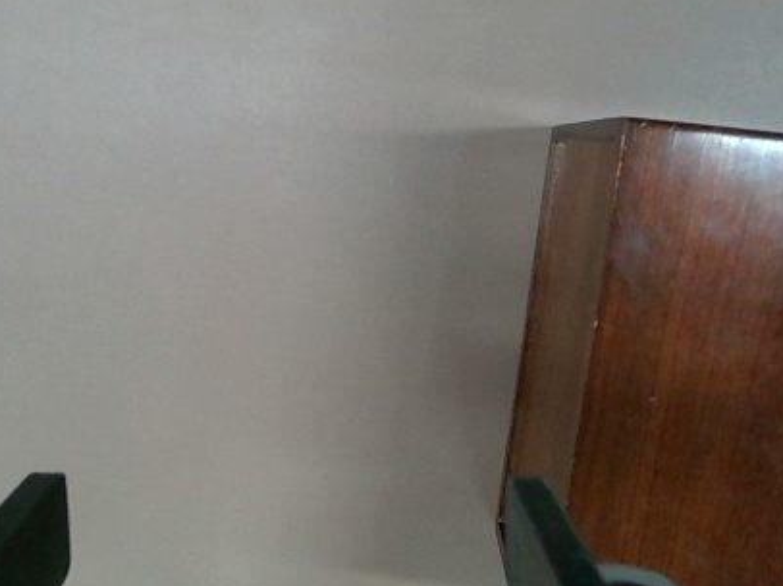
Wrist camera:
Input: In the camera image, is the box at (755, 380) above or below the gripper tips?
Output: In the camera image, the box at (755, 380) is above the gripper tips.
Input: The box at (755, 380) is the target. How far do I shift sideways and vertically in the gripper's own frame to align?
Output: The in-plane displacement from the gripper axis to the box at (755, 380) amounts to 24.0 cm right and 3.9 cm down.
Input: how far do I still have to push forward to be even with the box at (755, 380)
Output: Only counting the approach direction, the box at (755, 380) is forward of the fingertip plane by 23.9 cm.
